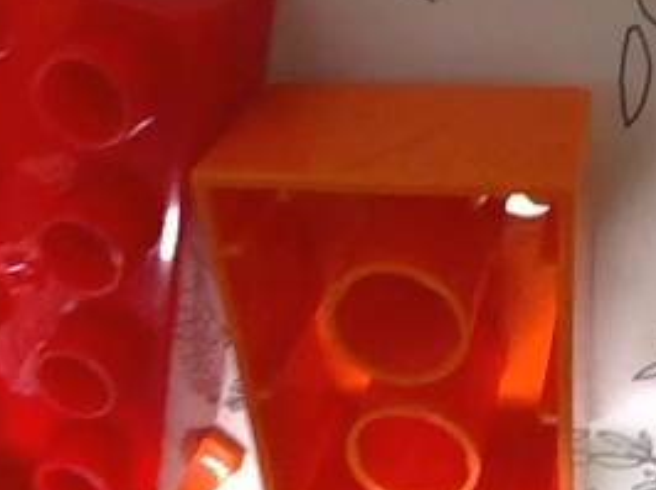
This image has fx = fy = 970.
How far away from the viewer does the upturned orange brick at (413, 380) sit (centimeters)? about 8.7 cm
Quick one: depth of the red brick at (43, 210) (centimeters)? about 9.2 cm
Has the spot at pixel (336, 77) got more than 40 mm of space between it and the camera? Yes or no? yes
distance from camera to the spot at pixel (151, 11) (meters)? about 0.079 m
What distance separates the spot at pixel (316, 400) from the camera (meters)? about 0.101 m
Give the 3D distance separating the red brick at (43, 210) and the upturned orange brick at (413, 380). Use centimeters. about 3.8 cm
